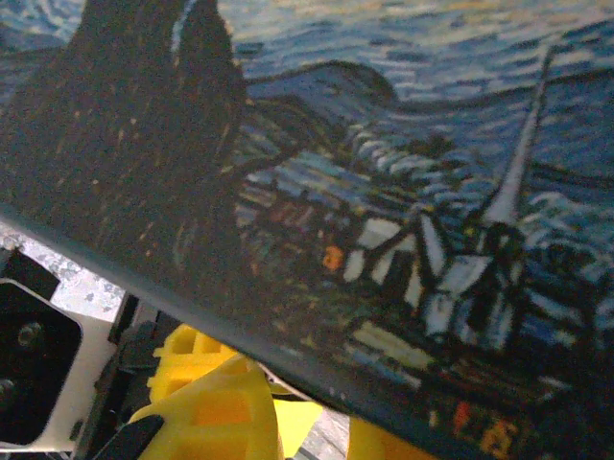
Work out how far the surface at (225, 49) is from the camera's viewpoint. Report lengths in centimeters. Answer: 7.0cm
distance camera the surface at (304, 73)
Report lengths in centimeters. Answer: 6.5cm
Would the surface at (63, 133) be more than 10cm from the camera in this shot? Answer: No
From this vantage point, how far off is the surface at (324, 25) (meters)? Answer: 0.066m
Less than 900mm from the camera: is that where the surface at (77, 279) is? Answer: Yes
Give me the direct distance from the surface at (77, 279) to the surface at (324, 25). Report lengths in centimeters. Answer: 64.4cm
